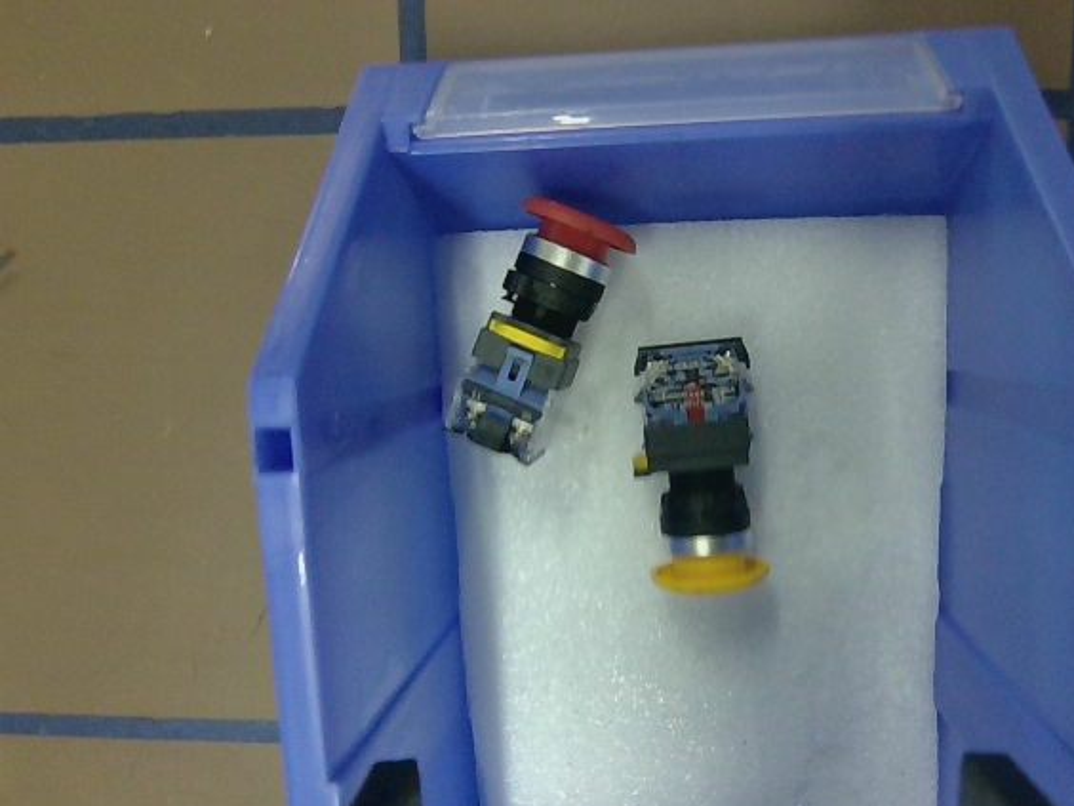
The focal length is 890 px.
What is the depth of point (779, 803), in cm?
33.0
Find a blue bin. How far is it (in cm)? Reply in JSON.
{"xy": [928, 122], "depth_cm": 25.5}
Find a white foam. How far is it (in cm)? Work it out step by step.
Pixel: (692, 753)
Edges: (461, 565), (935, 565)
Apparent size = 935 − 461 = 474 px
Physical size ≈ 17.0 cm
Depth = focal length × physical size ÷ apparent size = 890 × 17.0 ÷ 474 = 31.9 cm
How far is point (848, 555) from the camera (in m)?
0.31
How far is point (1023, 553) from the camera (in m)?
0.25
